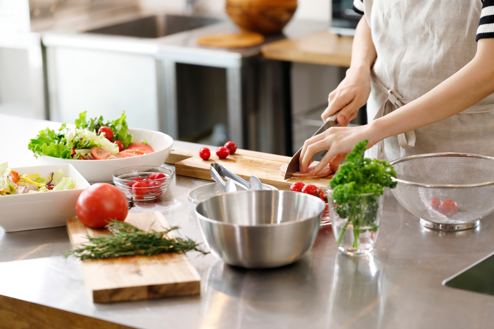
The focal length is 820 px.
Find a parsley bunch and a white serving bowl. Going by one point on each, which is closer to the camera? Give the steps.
Parsley bunch: pixel (360, 190), depth ≈ 118.5 cm
White serving bowl: pixel (115, 164), depth ≈ 155.9 cm
Depths: 118.5 < 155.9
Closer: parsley bunch
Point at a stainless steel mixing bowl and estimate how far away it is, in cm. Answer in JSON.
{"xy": [260, 227], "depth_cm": 115.3}
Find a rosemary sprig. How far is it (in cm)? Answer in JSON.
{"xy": [133, 243], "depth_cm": 122.4}
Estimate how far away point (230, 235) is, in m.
1.169
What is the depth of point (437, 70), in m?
1.653
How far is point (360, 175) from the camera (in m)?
1.188
